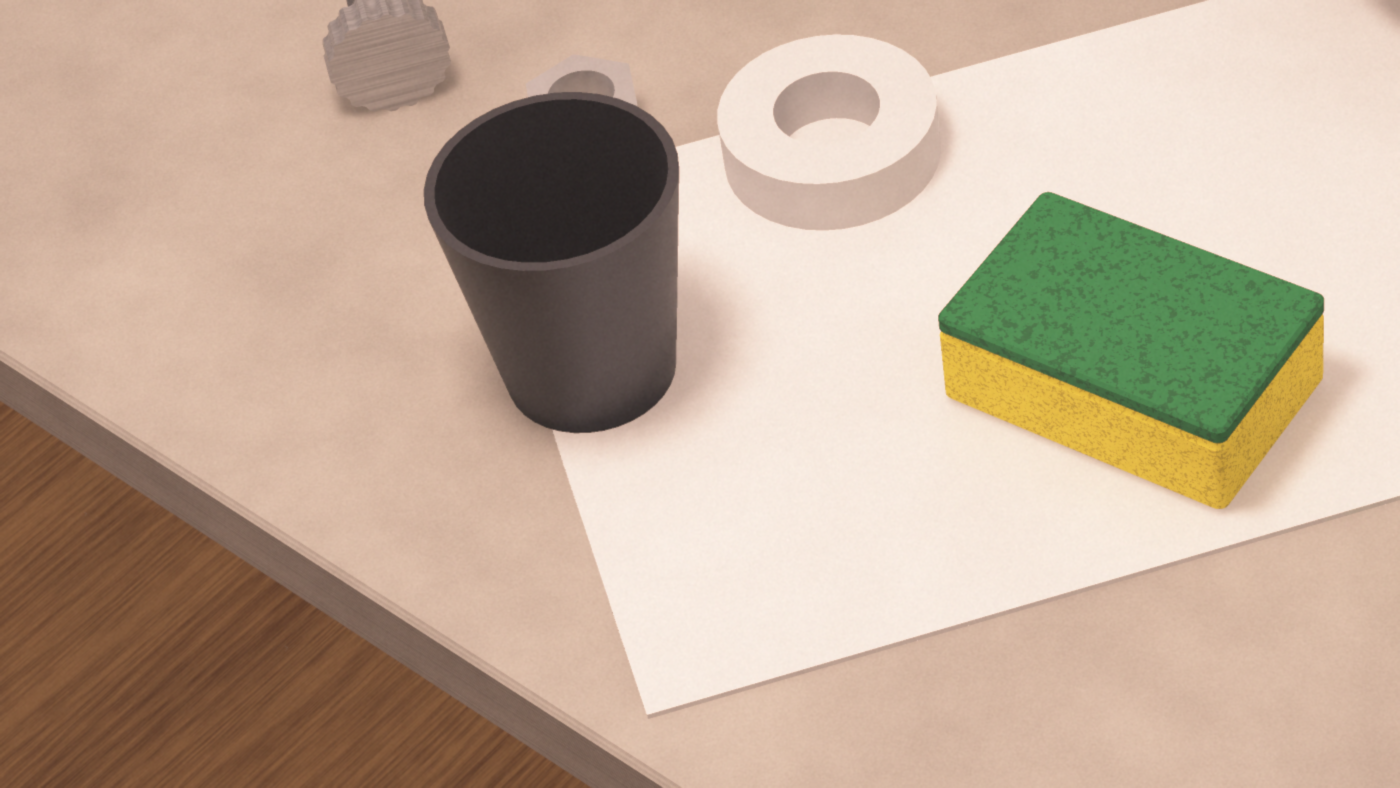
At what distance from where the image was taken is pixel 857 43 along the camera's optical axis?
1025mm

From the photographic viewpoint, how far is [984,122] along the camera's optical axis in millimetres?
1022

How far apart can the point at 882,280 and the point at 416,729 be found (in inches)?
30.95

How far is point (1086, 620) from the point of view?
2.918ft

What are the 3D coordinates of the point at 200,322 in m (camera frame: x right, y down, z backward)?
(-0.148, -0.021, -1.007)

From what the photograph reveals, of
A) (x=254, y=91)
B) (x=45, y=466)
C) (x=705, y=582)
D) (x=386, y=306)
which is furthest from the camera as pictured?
(x=45, y=466)

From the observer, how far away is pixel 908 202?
3.287 ft

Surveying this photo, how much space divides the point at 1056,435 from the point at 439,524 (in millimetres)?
172

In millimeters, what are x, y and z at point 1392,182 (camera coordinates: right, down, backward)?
(201, -61, -983)

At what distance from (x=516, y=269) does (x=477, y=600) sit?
93 millimetres

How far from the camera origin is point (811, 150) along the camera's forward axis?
3.264ft

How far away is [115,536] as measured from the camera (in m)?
1.831

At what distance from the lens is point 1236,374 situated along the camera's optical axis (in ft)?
2.936

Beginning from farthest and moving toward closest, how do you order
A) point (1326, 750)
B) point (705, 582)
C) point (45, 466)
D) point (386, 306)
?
point (45, 466) > point (386, 306) > point (705, 582) > point (1326, 750)

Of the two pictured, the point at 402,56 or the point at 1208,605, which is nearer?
the point at 1208,605

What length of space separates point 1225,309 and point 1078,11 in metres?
0.174

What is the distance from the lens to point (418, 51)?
3.436ft

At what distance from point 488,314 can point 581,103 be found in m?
0.066

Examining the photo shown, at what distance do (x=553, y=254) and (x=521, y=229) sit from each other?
0.048 ft

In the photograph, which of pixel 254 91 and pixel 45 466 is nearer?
pixel 254 91

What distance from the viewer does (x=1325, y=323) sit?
3.113 ft

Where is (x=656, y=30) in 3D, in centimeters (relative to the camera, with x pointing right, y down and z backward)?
(-1.4, -11.5, -107.2)
